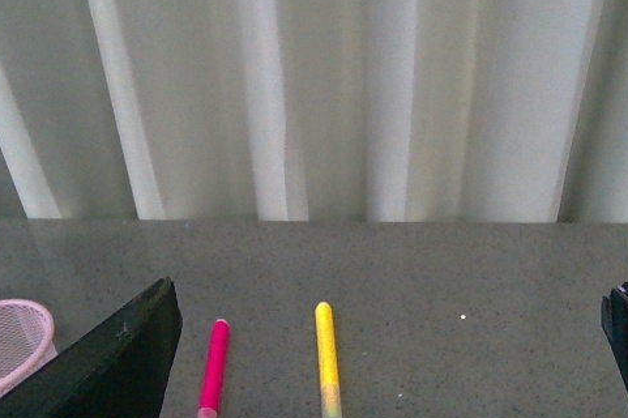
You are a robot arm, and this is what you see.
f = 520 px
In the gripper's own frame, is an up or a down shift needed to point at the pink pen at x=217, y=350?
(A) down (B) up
A
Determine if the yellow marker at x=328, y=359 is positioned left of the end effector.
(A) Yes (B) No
A
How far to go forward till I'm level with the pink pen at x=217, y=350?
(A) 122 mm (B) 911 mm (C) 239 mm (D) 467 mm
C
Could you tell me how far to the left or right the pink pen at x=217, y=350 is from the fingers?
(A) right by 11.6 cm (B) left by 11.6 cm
B
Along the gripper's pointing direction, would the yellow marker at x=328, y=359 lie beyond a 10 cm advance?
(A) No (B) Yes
B
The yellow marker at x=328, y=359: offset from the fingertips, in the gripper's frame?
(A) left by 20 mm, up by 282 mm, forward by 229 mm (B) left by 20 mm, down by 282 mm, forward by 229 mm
B
